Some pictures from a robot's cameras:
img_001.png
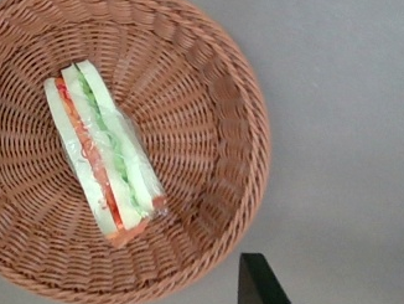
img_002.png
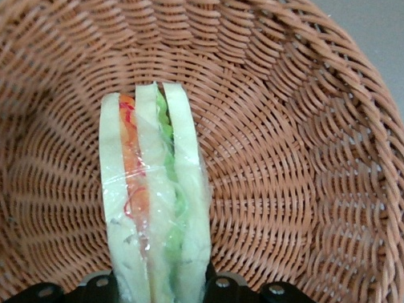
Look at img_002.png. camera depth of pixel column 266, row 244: 8.3 inches
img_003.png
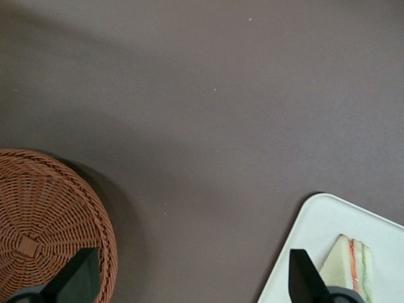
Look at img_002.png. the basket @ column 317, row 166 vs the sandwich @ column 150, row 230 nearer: the sandwich
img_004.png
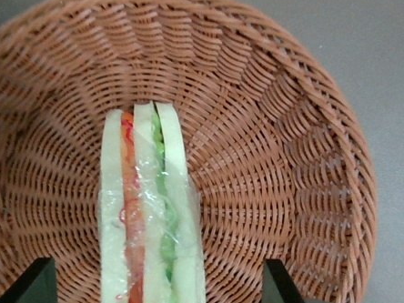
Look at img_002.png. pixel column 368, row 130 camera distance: 6.5 inches
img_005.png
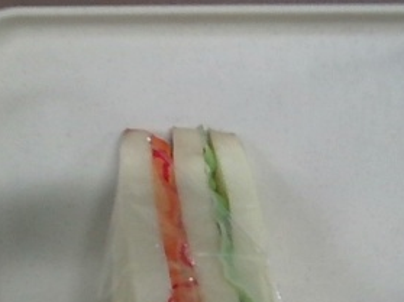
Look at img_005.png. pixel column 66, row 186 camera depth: 9.1 inches
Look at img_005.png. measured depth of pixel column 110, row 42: 9.1 inches
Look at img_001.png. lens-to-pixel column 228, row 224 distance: 17.1 inches
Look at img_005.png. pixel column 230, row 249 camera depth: 7.6 inches
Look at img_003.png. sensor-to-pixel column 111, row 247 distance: 17.1 inches
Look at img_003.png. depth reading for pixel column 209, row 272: 19.1 inches
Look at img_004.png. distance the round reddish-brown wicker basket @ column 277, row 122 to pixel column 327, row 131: 1.7 inches
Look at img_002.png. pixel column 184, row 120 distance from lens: 6.5 inches
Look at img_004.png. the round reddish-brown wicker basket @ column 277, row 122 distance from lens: 9.8 inches
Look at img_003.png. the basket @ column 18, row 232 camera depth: 19.4 inches
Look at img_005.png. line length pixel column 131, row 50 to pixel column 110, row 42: 0.3 inches
